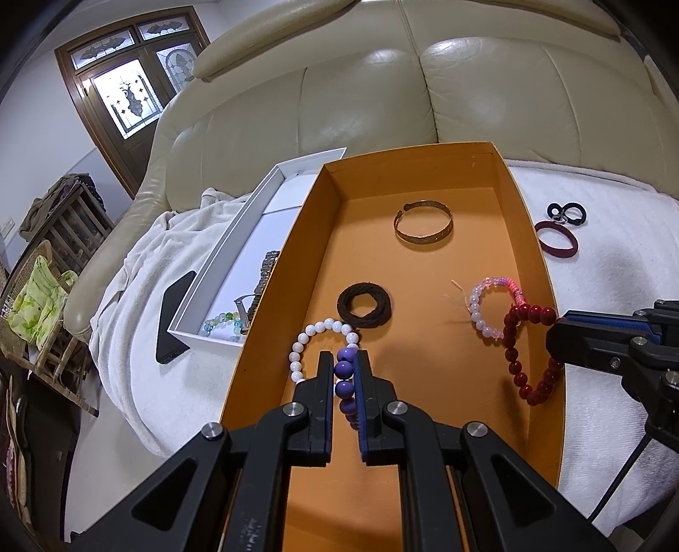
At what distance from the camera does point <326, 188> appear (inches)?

11.1 inches

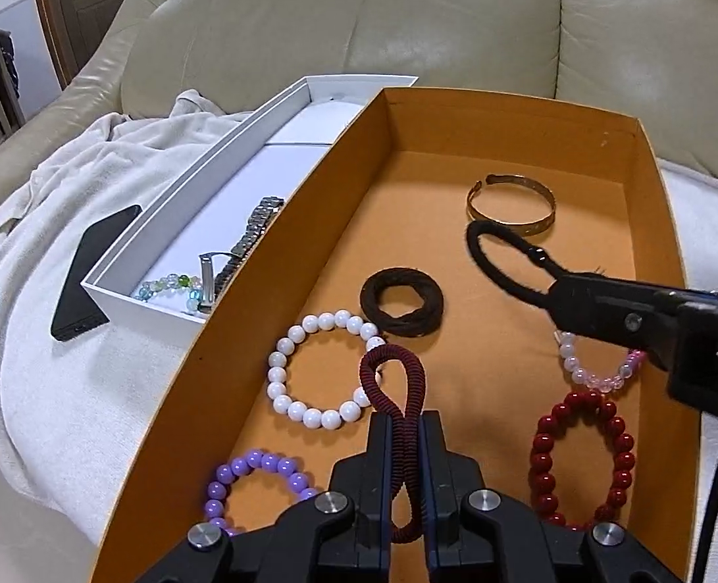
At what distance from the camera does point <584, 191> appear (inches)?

10.2 inches

